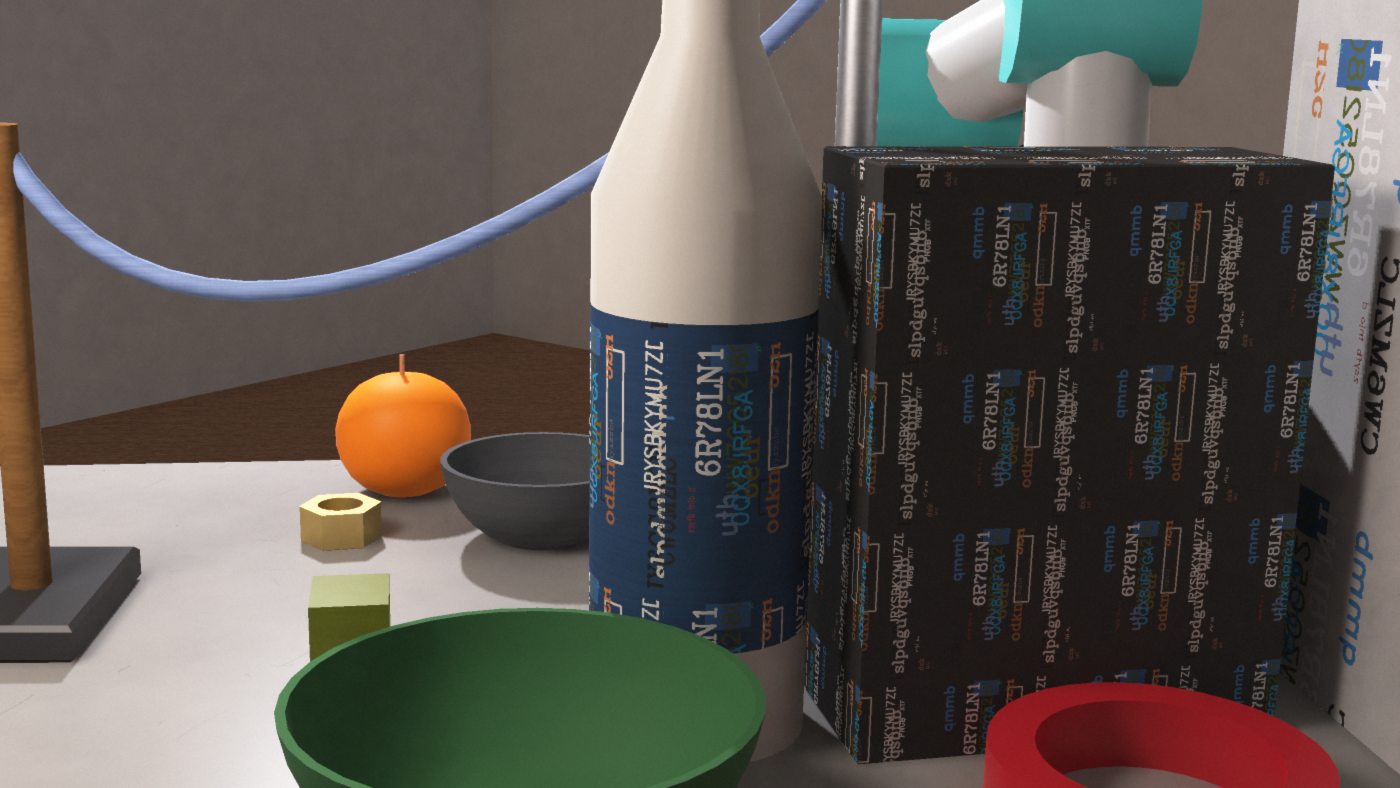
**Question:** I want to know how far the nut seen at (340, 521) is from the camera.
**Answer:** The distance from the camera to the nut seen at (340, 521) is 0.749 metres.

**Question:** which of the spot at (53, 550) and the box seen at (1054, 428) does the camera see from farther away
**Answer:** Between the spot at (53, 550) and the box seen at (1054, 428), the object deeper in the scene is the spot at (53, 550).

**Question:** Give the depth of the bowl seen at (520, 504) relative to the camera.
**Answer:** The distance from the camera to the bowl seen at (520, 504) comes out to 0.727 metres.

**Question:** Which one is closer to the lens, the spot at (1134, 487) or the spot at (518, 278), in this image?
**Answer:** In the comparison between the spot at (1134, 487) and the spot at (518, 278), the closer to the camera is the spot at (1134, 487).

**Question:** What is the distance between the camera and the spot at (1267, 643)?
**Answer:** As far as I can tell, the spot at (1267, 643) is 0.575 metres from the camera.

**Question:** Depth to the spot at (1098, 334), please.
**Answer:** The spot at (1098, 334) lies at roughly 0.533 metres from the camera.

